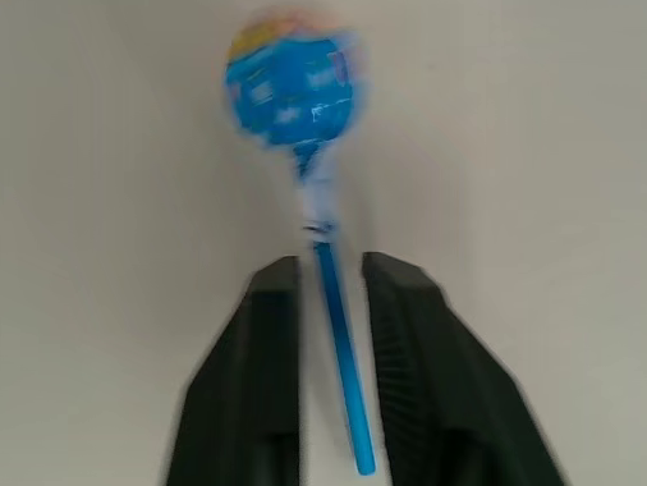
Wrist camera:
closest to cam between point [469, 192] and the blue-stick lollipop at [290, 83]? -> the blue-stick lollipop at [290, 83]
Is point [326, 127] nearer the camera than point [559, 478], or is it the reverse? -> point [559, 478]
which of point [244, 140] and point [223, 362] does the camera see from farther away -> point [244, 140]
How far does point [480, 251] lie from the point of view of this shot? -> 10.8 cm
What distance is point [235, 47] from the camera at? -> 8.7 cm
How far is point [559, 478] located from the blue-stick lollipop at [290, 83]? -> 6.9 cm
